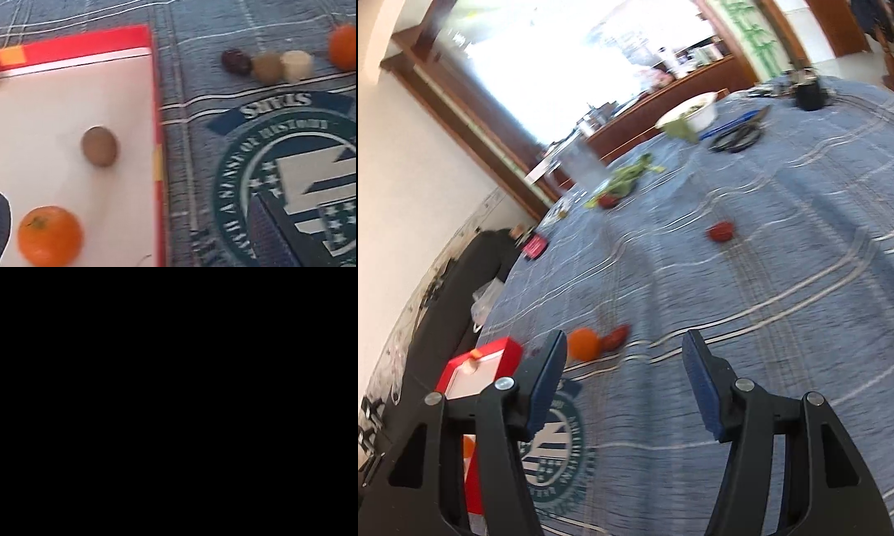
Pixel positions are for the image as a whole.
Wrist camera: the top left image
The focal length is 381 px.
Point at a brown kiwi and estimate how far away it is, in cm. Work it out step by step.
Position in the image: (99, 147)
Opposite edges: (90, 127), (110, 166)
Size in the image = sqrt((110 - 90)**2 + (166 - 127)**2) = 44 px
Real size ~ 2.6 cm
Depth = focal length * real size / size in the image = 381 * 2.6 / 44 = 22.5 cm
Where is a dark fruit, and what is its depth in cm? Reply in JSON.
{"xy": [236, 61], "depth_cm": 26.3}
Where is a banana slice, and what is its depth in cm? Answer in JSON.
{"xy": [296, 66], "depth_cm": 24.4}
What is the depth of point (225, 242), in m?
0.185
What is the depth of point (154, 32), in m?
0.332
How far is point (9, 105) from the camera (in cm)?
29.9
